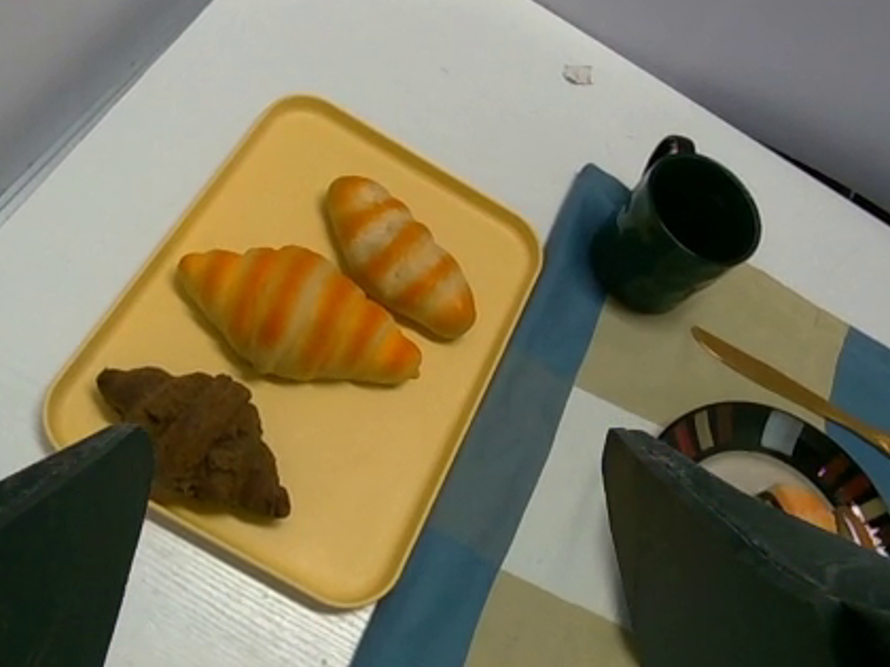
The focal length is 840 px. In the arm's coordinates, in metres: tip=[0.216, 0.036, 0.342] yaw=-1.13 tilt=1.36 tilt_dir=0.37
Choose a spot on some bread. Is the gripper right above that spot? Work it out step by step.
Bread: pixel (295, 318)
Spot straight below the gripper: (183, 656)
Error right in the image: about 0.035 m
Error up in the image: about 0.178 m
Image right, in the arm's axes = (cos(yaw), sin(yaw)) = (cos(-1.13), sin(-1.13)) = (0.427, -0.904)
Image up, in the arm's axes = (-sin(yaw), cos(yaw)) = (0.904, 0.427)
Move = error right * image right + error up * image up = 0.035 * (0.427, -0.904) + 0.178 * (0.904, 0.427) = (0.176, 0.044) m
Target = tip + move = (0.216, 0.036) + (0.176, 0.044) = (0.392, 0.080) m
Length of the move = sqrt(0.176^2 + 0.044^2) = 0.181 m
Lined up (within 0.02 m)? 0.181 >= 0.02, so no
